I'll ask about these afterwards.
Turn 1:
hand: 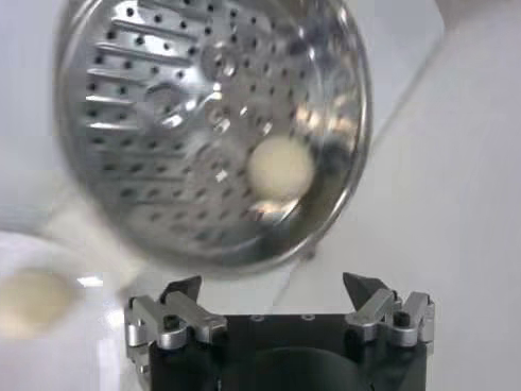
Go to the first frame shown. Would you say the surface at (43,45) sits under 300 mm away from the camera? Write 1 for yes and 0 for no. 0
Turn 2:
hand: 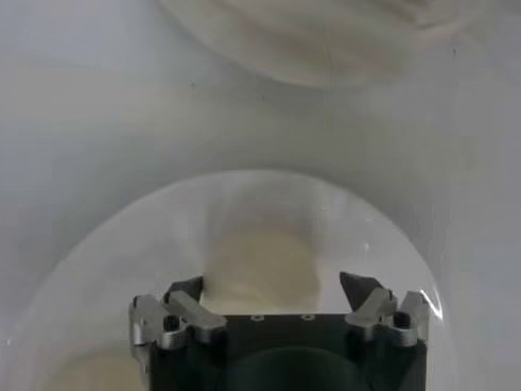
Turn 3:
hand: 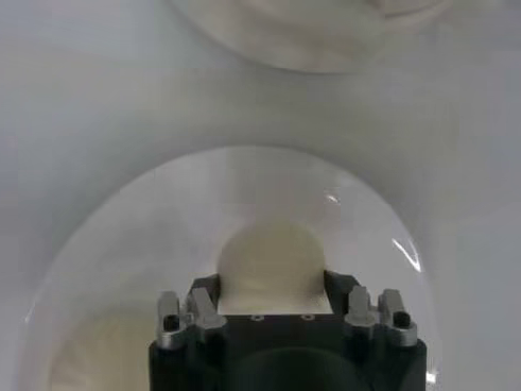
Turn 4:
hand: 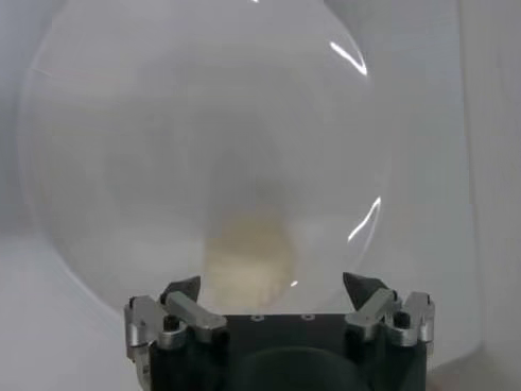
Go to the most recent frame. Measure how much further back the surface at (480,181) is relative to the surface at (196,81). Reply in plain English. The depth of the surface at (480,181) minus the depth of the surface at (196,81) comes out to 127 mm.
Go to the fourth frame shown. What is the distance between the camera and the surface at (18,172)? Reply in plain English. The camera is separated from the surface at (18,172) by 245 mm.
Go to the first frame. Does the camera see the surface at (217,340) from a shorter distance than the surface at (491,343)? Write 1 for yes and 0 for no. 1
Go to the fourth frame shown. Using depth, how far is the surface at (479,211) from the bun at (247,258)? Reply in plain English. The distance from the surface at (479,211) to the bun at (247,258) is 300 mm.
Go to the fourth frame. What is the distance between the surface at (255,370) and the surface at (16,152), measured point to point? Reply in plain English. The real-world distance between the surface at (255,370) and the surface at (16,152) is approximately 227 mm.
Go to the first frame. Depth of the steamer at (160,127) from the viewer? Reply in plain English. Along the camera's viewing axis, the steamer at (160,127) is 321 mm out.
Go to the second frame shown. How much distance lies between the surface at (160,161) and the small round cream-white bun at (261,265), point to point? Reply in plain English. Going straight from the surface at (160,161) to the small round cream-white bun at (261,265) covers 99 mm.
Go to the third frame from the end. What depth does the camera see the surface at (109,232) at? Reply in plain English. The surface at (109,232) has a depth from the camera of 219 mm.
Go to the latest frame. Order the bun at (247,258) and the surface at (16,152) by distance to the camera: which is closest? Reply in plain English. Between the bun at (247,258) and the surface at (16,152), the one that comes first in depth is the surface at (16,152).
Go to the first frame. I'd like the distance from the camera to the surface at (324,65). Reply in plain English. The surface at (324,65) lies at roughly 360 mm from the camera.
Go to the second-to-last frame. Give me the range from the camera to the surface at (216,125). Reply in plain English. From the lens, the surface at (216,125) is about 259 mm away.
